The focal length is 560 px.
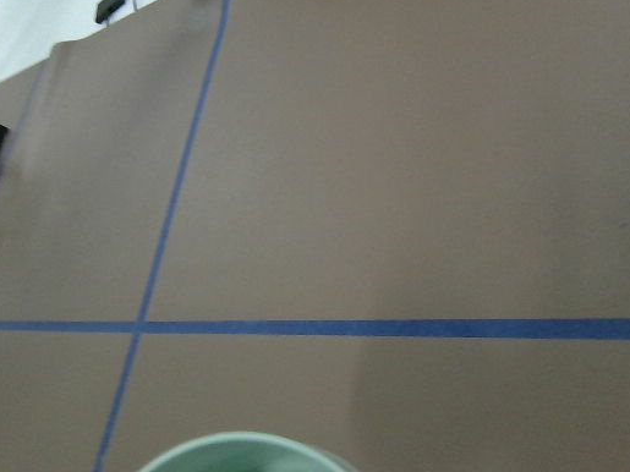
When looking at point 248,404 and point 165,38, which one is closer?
point 248,404

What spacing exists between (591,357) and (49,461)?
0.432 metres

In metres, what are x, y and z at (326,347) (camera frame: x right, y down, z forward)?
(0.007, 0.070, 0.349)

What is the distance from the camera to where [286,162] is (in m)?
0.436

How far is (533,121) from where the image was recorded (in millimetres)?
320

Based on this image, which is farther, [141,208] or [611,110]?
[141,208]

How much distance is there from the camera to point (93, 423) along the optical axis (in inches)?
18.03

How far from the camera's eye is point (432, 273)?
1.061 ft

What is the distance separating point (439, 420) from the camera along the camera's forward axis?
0.288 meters

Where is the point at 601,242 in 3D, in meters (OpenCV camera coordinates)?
(0.142, 0.003, 0.273)

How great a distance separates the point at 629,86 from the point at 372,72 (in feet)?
0.586

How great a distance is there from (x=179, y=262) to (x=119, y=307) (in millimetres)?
76

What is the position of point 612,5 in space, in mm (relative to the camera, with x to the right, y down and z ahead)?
(169, -132, 317)

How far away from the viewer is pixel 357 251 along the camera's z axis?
36.2 cm

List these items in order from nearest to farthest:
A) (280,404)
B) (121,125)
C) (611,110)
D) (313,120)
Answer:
(611,110)
(280,404)
(313,120)
(121,125)

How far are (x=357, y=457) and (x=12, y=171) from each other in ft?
2.096

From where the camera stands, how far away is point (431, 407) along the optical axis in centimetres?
29.4

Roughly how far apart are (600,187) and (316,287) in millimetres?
180

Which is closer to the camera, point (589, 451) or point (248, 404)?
point (589, 451)

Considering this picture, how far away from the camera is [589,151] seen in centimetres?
29.4

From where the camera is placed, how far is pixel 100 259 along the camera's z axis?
54.4 cm

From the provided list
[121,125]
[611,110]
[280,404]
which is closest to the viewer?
[611,110]
